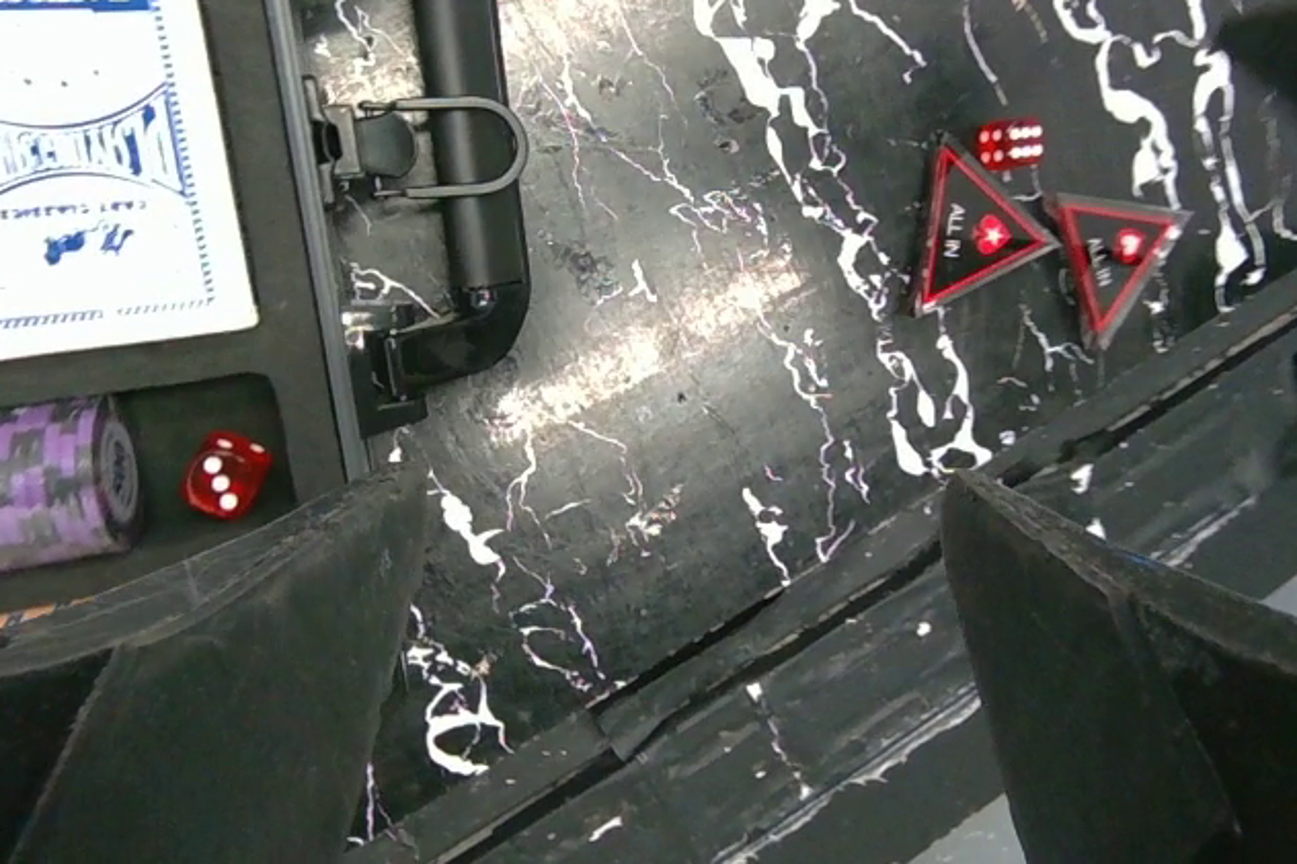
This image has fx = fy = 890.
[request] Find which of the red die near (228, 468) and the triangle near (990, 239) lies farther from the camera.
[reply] triangle
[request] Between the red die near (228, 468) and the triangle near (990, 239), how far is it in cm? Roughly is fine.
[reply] 27
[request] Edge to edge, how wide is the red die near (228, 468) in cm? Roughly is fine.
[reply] 2
